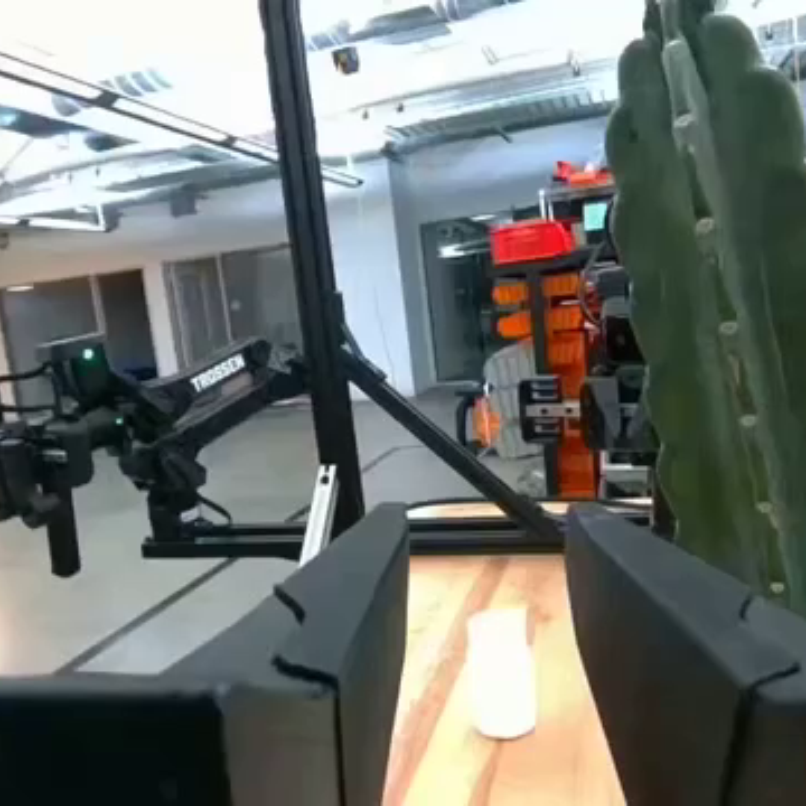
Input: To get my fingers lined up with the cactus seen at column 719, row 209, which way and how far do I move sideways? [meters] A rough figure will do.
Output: 0.08 meters to the right
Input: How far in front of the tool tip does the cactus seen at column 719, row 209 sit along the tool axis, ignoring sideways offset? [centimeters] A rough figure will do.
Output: 13 centimeters
